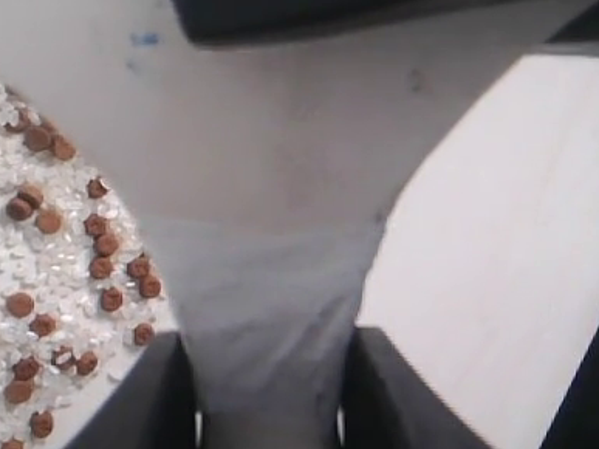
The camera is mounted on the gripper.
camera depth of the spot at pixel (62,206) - 23.8 cm
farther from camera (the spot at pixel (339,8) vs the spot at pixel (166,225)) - the spot at pixel (166,225)
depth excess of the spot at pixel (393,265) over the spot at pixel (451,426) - 22.4 cm
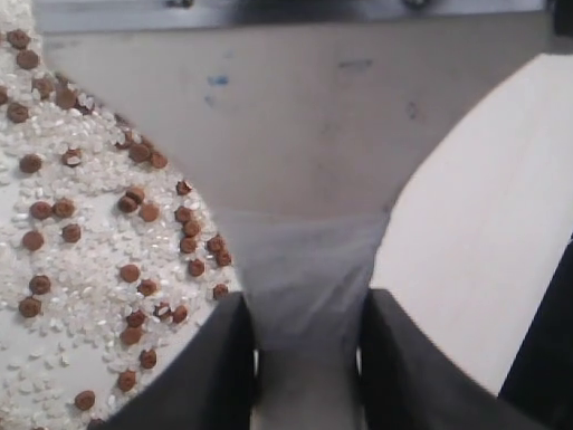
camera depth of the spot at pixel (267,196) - 10.0 cm
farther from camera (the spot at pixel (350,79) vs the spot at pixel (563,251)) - the spot at pixel (563,251)
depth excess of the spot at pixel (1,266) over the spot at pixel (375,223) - 11.9 cm
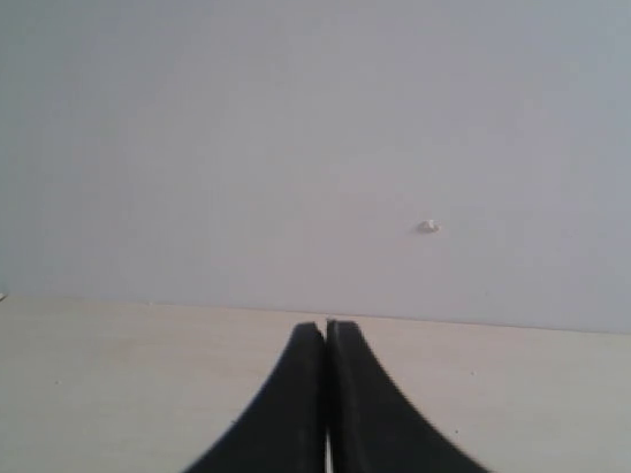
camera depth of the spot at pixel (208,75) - 57.7 cm
